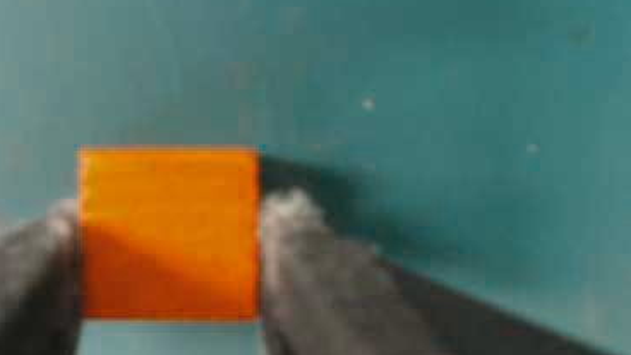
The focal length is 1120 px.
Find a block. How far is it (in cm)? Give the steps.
Position in the image: (168, 232)
Edges: (168, 150), (168, 321)
Span in the image = 321 - 150 = 171 px
Actual span ≈ 2.4 cm
Depth = focal length * actual span / span in the image = 1120 * 2.4 / 171 = 15.7 cm
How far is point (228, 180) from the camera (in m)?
0.153
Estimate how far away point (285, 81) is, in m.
0.176
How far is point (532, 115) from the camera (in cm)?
17.4
